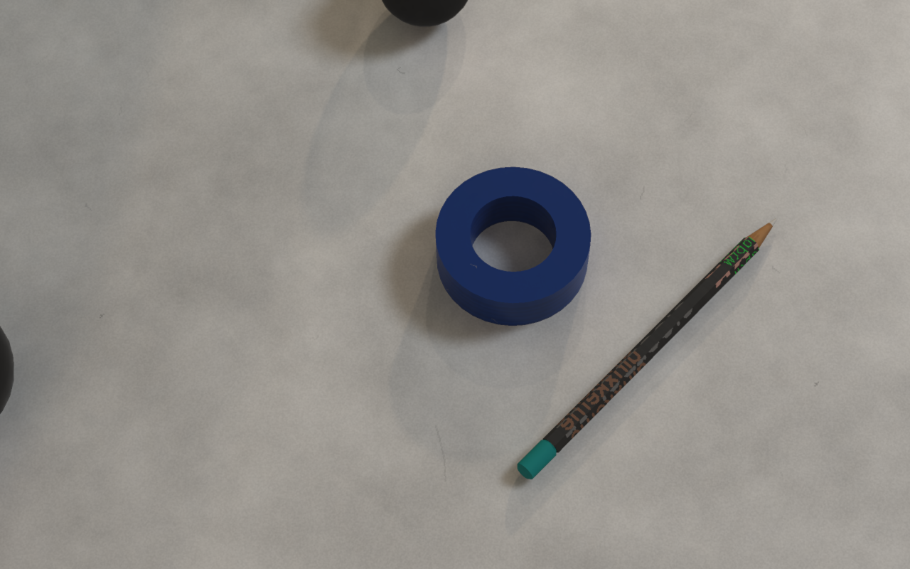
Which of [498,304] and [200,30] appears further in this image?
[200,30]

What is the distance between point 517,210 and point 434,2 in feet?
0.302

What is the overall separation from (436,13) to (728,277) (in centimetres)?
15.7

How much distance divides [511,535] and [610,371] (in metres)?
0.071

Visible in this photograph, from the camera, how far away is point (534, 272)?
55.3 cm

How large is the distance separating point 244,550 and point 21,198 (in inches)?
6.75

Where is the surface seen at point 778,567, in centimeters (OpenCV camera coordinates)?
(11.1, 9.7, 52.1)

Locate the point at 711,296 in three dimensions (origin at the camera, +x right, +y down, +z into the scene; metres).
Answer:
(0.095, 0.005, 0.564)

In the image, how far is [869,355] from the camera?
0.557 meters

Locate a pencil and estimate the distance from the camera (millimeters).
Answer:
(641,353), 550 millimeters

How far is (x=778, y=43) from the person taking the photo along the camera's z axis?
2.037ft

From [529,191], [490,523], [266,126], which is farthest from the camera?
[266,126]

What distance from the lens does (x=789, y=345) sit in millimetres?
559

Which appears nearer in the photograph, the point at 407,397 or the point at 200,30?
the point at 407,397

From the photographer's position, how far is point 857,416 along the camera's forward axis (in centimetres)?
54.6

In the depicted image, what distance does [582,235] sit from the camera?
55.9 centimetres

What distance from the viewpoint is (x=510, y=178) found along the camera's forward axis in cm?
57.1

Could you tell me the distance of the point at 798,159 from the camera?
595 millimetres
